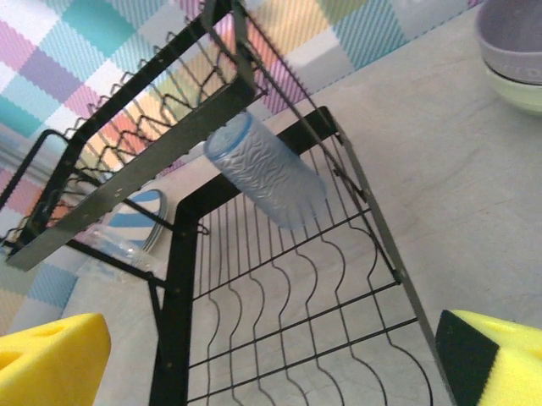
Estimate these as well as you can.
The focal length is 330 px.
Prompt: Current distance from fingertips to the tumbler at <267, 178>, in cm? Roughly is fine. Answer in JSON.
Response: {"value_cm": 27}

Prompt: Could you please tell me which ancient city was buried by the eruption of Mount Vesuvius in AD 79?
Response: Pompeii

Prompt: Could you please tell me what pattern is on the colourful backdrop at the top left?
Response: Multicoloured checks

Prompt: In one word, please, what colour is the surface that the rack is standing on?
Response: Grey

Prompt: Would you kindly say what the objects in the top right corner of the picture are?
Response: Stacked bowls

